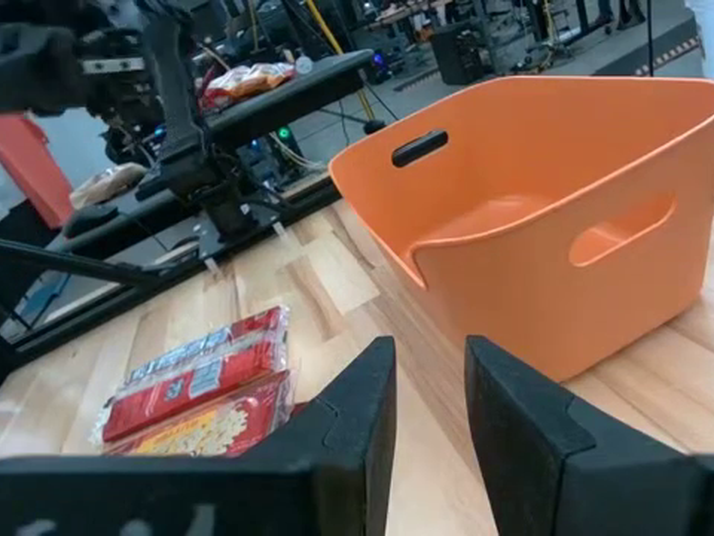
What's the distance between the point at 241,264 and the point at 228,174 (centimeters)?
12.9 cm
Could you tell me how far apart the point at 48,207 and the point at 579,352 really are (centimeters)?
429.5 cm
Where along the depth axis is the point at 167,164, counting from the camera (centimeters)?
63.2 cm
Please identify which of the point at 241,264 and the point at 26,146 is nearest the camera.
The point at 241,264
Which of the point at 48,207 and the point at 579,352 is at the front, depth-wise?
The point at 579,352
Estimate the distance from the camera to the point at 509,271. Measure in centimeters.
22.3 cm
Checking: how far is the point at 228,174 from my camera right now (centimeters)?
68.4 cm
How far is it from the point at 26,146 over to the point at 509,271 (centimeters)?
443.0 cm
